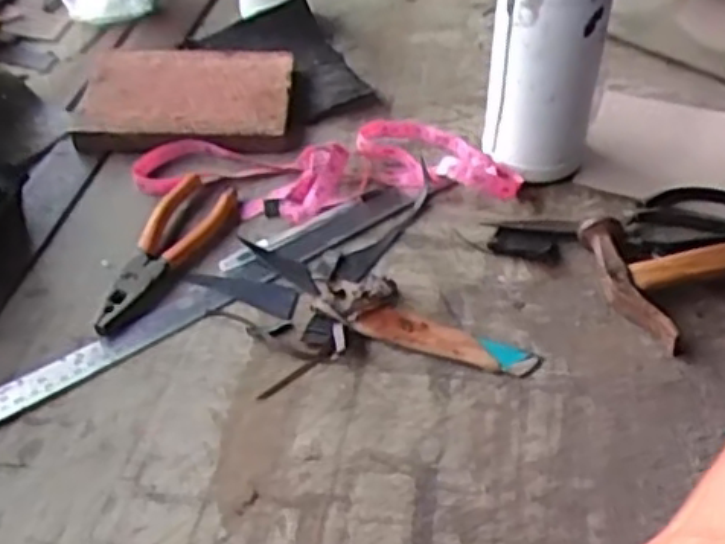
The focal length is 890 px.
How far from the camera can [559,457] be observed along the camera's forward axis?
53.6 cm

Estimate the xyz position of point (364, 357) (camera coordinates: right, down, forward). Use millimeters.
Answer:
(2, 57, 597)

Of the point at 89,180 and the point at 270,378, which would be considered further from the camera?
the point at 89,180

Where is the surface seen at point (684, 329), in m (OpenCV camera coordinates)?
(0.227, 0.041, 0.622)

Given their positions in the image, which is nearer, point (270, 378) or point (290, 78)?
point (270, 378)

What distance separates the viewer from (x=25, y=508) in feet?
1.683

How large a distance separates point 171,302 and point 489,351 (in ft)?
0.749

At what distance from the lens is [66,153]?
77.6cm

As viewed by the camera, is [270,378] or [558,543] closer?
[558,543]

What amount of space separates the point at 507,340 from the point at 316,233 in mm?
176

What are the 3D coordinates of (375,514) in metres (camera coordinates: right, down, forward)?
(0.007, 0.139, 0.509)

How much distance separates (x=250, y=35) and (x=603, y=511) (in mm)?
611

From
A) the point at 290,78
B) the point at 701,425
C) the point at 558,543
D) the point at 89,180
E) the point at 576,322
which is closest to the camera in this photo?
the point at 558,543

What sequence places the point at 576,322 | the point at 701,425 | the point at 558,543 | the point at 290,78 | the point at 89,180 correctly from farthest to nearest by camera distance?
1. the point at 290,78
2. the point at 89,180
3. the point at 576,322
4. the point at 701,425
5. the point at 558,543

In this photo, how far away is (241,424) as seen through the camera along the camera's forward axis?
1.826ft

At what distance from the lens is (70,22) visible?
0.941 m

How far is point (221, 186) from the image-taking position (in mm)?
742

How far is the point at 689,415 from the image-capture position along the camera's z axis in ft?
1.844

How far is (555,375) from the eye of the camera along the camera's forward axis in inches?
23.10

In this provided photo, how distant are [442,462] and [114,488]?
0.637 feet

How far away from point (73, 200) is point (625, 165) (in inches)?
18.35

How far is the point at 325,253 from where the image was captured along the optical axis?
675mm

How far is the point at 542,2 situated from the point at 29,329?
1.412 feet
